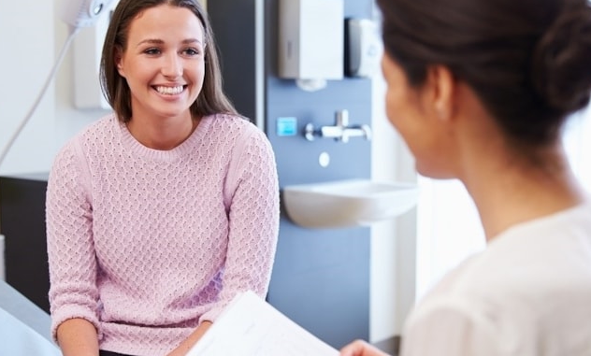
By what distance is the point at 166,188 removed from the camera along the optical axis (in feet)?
4.76

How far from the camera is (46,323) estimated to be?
173 cm

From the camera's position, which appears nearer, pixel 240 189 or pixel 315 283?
pixel 240 189

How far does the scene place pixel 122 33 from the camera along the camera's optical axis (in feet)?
4.78

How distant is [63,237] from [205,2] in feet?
5.02

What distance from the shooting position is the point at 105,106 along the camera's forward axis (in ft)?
7.86

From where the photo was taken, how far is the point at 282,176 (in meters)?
2.68

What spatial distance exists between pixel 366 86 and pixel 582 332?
2423mm

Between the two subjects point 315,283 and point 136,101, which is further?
point 315,283

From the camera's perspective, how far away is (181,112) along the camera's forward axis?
4.78 feet

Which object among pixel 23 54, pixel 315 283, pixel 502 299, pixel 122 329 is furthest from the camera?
pixel 315 283

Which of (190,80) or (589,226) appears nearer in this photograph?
(589,226)

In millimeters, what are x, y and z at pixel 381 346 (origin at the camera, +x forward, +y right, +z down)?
(3386, 367, 721)

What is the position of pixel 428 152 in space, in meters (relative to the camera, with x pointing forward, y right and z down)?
(0.76, 0.13, -0.02)

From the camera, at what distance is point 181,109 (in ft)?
4.72

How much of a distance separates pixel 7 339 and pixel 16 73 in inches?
38.1

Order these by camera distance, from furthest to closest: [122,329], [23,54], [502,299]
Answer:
1. [23,54]
2. [122,329]
3. [502,299]

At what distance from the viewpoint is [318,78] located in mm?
2672

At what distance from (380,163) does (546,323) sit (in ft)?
8.81

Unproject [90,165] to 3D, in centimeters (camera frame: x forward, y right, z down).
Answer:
(145, -38, -2)

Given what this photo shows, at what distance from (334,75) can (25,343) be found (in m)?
1.50

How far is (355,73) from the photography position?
2829 mm

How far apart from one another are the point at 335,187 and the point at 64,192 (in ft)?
4.85
